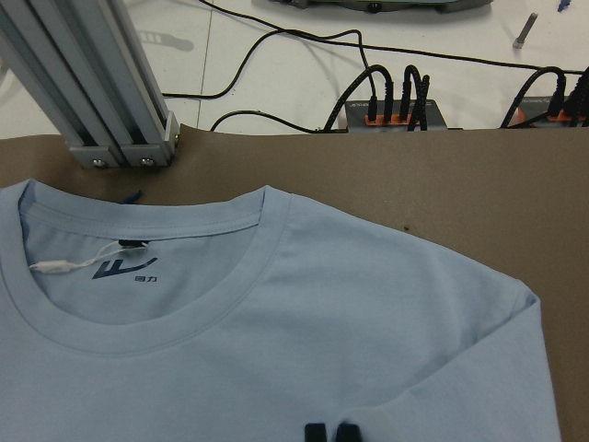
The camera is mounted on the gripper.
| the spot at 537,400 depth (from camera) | 223 mm |
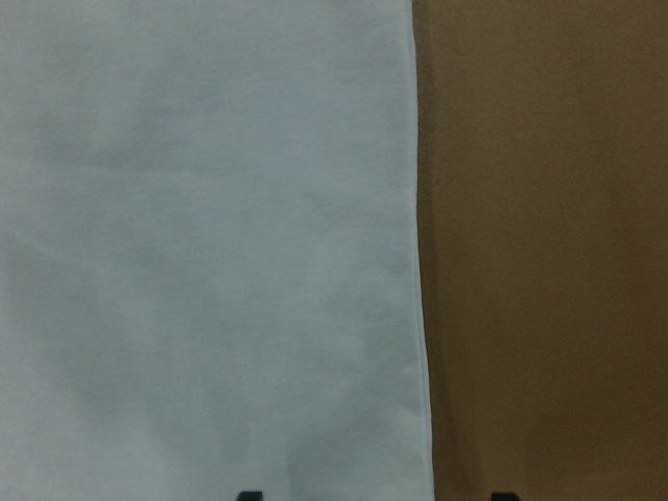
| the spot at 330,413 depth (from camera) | 156 mm |
